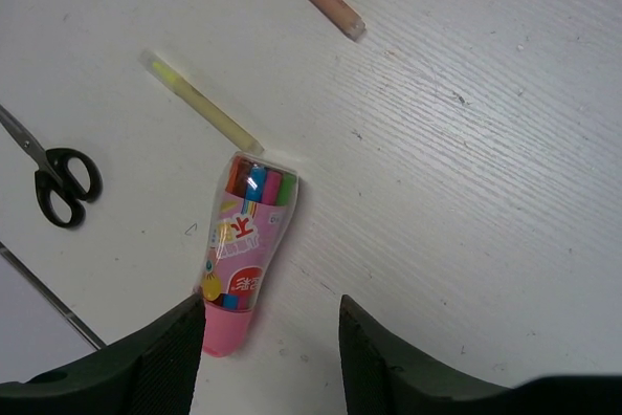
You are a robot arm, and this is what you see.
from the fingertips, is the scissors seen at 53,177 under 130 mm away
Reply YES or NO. NO
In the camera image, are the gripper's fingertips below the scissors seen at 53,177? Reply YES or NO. YES.
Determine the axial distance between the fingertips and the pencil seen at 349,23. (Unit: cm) That'd be 18.5 cm.
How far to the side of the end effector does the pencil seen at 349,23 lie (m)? 0.042 m to the right or so.
